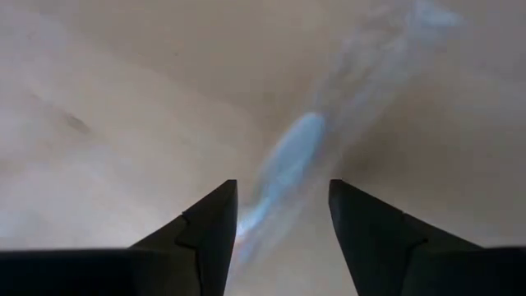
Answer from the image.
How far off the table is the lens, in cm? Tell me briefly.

The lens's height over the table is 10.6 centimetres.

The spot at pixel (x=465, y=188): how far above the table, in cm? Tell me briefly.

The spot at pixel (x=465, y=188) is 0.0 centimetres above the table.

